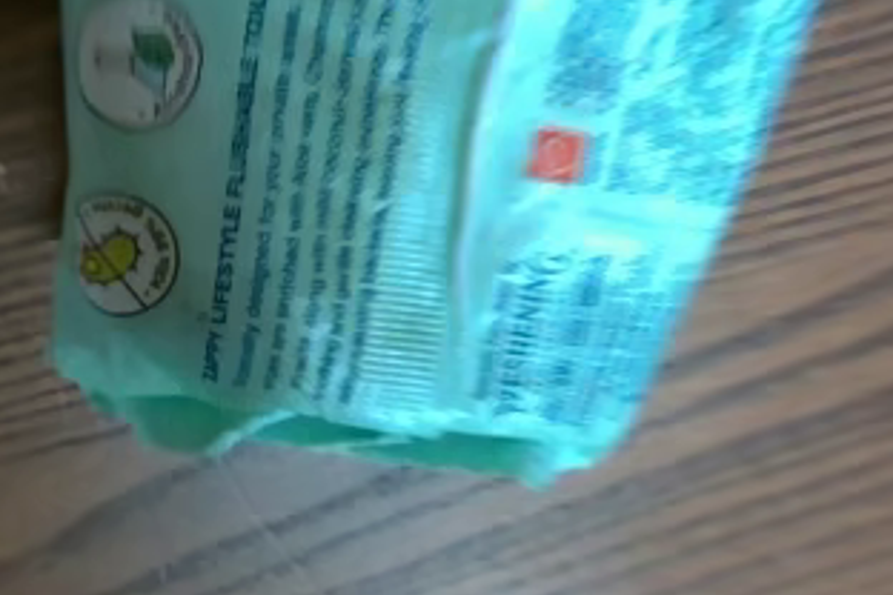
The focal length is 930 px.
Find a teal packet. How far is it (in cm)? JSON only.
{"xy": [427, 75], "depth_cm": 8.4}
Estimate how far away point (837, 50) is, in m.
0.12
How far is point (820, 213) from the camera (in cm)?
12.9
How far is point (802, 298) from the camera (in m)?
0.14
